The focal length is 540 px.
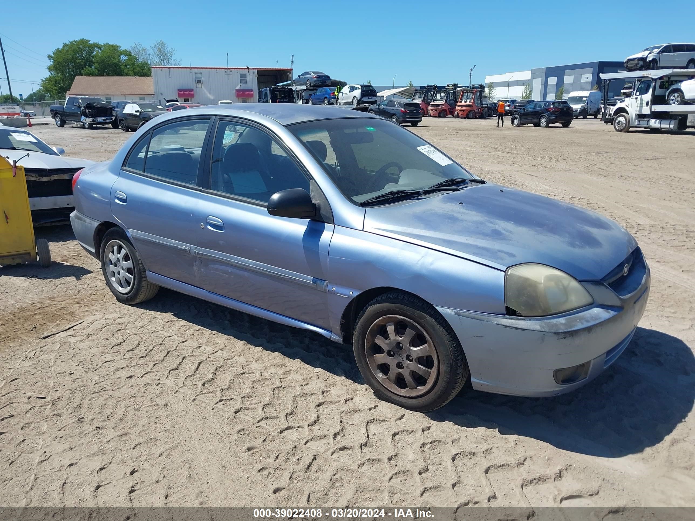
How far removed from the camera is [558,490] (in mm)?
2564

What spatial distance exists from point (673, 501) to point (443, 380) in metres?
1.17

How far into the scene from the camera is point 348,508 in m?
2.48

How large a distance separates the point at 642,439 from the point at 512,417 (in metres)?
0.67

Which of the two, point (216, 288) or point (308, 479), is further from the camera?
point (216, 288)

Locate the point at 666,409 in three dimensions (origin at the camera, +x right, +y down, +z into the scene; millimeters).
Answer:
(1889, 883, 3191)

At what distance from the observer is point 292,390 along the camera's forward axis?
3457 millimetres

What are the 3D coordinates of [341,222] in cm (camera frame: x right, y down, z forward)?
(-4, -23, 328)

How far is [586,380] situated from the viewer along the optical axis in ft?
9.57

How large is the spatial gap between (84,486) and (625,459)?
2.72m

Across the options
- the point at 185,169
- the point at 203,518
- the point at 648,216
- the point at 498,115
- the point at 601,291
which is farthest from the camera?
the point at 498,115

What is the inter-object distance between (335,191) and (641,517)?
2.32m

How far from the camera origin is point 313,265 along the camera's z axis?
3.35 meters

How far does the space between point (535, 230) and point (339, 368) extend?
1598mm

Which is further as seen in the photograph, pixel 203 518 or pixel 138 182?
pixel 138 182

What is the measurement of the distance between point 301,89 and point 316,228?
1712 inches

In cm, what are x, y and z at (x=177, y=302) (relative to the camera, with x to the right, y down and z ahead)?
(-157, 38, 498)

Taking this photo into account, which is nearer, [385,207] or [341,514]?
[341,514]

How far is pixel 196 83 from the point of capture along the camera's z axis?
52.4 meters

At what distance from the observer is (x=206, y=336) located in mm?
4254

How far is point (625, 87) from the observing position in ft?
119

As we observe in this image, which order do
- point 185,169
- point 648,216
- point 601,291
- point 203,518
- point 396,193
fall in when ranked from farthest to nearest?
point 648,216 > point 185,169 > point 396,193 > point 601,291 > point 203,518

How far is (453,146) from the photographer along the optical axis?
19.1m
